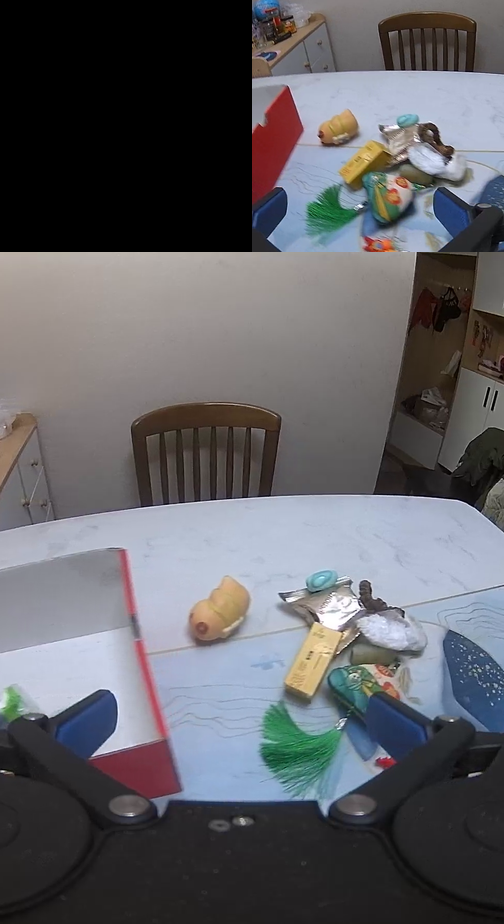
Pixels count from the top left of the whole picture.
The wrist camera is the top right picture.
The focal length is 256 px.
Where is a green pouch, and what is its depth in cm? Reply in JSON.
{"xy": [389, 198], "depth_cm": 34.2}
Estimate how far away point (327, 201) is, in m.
0.401
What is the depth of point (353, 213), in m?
0.375
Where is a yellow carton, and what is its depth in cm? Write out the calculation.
Pixel: (363, 163)
Edges: (344, 182), (385, 146)
Size in pixels = √((385 − 344)² + (182 − 146)²) = 55 px
Physical size ≈ 8.8 cm
Distance from the camera = focal length × physical size / size in pixels = 256 × 8.8 / 55 = 41.0 cm
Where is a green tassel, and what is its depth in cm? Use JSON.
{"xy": [327, 212], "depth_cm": 38.5}
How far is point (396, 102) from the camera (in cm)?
58.8
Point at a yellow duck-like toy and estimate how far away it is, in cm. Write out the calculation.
Pixel: (339, 126)
Edges: (320, 140), (357, 120)
Size in pixels = √((357 − 320)² + (140 − 120)²) = 42 px
Physical size ≈ 8.3 cm
Distance from the camera = focal length × physical size / size in pixels = 256 × 8.3 / 42 = 50.6 cm
